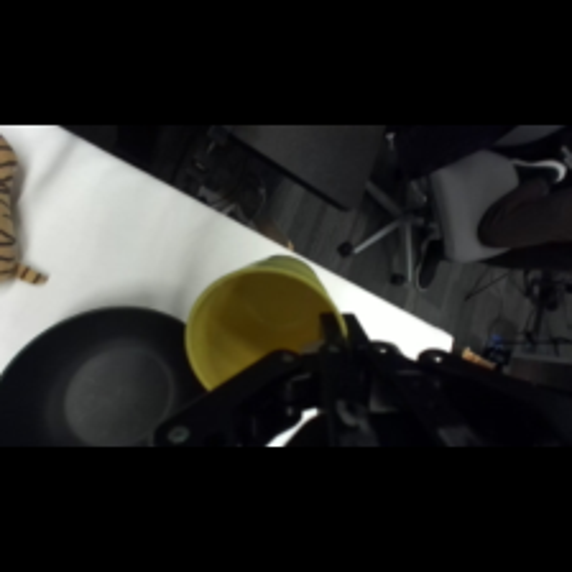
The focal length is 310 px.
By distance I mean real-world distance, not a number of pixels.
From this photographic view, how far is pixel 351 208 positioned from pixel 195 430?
16.23 inches

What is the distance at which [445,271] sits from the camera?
209.9cm

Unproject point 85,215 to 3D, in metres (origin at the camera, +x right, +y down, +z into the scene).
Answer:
(-0.192, -0.071, 0.295)

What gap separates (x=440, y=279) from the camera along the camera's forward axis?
2069 mm

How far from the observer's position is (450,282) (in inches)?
83.34

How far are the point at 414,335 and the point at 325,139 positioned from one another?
1.065 feet

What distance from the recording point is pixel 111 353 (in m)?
0.292

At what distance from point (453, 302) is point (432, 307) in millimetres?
215

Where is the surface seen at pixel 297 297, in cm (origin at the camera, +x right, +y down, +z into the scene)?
(0.7, 0.5, 20.7)

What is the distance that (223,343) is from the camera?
17.9 centimetres

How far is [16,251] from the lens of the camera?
25.5 cm

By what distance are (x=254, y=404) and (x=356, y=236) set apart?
1.721m

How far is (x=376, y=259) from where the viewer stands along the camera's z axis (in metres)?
1.800

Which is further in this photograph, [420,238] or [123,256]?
[420,238]

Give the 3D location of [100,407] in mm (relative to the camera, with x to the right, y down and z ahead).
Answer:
(-172, 109, 286)

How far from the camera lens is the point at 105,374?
0.290 meters

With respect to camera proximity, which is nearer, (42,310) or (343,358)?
(343,358)

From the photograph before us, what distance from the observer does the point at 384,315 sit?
460 millimetres

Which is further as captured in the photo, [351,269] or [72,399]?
[351,269]

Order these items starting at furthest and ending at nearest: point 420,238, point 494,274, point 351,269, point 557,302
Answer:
point 557,302 > point 494,274 > point 420,238 > point 351,269

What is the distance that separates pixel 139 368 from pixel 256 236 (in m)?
0.194

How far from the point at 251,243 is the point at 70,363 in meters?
0.215

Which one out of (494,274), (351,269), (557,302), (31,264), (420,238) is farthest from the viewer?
(557,302)
